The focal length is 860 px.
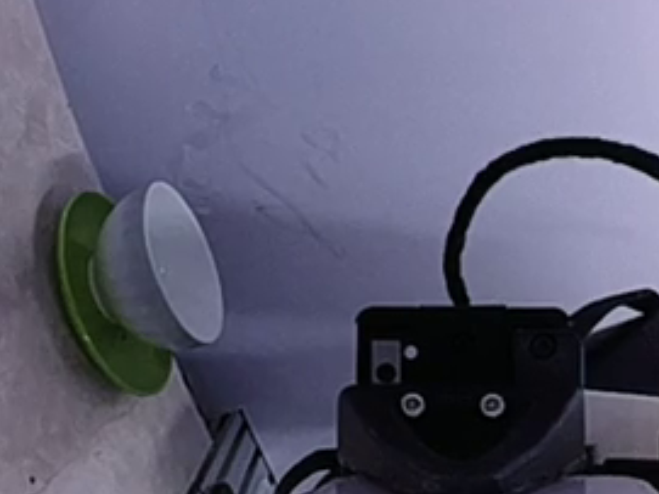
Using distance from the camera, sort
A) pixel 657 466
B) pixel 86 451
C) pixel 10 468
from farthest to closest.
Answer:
pixel 86 451 → pixel 10 468 → pixel 657 466

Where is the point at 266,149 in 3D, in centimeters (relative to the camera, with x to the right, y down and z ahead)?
(-5.4, -8.2, 72.6)

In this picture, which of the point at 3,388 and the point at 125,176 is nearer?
the point at 3,388

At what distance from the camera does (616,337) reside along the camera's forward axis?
12.54 inches

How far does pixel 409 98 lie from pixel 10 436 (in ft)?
1.376

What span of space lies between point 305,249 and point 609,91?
11.48 inches

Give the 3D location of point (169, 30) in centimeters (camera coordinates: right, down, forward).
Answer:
(-14.0, -18.2, 71.1)

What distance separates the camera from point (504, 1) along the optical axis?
2.211 ft

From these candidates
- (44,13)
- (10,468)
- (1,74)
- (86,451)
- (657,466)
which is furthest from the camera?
(44,13)

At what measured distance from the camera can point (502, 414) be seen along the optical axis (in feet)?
0.727

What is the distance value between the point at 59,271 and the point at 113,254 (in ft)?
0.127

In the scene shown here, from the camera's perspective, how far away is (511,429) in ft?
0.708

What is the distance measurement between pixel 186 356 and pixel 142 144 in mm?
194

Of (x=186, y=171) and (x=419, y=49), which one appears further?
(x=186, y=171)

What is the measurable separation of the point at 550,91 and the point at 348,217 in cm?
20.1

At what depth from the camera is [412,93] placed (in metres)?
0.701

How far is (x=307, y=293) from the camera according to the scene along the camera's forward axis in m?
0.752

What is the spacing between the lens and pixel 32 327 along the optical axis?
50.7cm

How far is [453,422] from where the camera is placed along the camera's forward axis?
223 millimetres

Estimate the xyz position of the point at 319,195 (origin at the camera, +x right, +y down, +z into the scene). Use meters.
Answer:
(-0.008, -0.043, 0.730)

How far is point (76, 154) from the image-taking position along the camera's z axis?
0.642 meters

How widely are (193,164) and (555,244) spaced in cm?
31.9

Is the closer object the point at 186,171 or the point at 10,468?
the point at 10,468
